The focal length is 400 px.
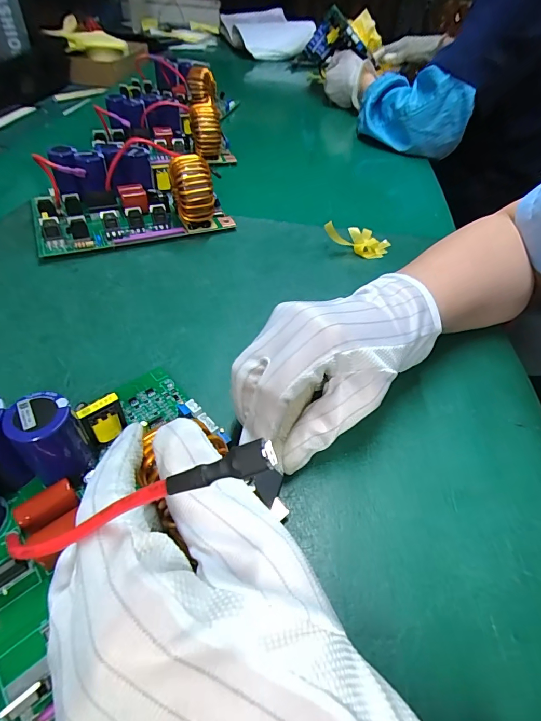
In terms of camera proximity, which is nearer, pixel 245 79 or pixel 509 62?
pixel 509 62

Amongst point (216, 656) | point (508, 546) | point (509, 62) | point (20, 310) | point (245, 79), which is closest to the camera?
point (216, 656)

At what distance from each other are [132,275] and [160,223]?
0.07m

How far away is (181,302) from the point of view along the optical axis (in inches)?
13.54

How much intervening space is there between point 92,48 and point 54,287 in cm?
72.8

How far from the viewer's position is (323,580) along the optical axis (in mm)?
201

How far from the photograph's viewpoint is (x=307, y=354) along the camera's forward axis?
20.6 cm

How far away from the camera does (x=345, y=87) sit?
0.74 meters

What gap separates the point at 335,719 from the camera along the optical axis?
0.10 meters

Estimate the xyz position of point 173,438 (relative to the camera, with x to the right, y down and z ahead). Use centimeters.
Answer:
(-3.8, 3.0, 15.3)

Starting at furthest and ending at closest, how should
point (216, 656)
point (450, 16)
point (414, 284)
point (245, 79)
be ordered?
point (450, 16)
point (245, 79)
point (414, 284)
point (216, 656)

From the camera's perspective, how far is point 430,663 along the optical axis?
0.585 ft

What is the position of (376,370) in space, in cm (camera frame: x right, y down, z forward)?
(5.9, 0.6, 21.9)

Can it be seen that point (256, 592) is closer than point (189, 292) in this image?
Yes

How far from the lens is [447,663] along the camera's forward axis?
0.18 metres

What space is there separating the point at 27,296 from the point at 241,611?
1.096 ft

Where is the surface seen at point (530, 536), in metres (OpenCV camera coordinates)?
(0.144, 0.097, 0.218)

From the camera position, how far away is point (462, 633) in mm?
187

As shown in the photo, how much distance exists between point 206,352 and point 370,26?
1243 mm

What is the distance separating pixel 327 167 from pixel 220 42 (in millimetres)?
694

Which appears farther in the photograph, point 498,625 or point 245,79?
point 245,79

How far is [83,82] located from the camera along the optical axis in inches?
30.51

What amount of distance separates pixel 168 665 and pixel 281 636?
2.9 centimetres
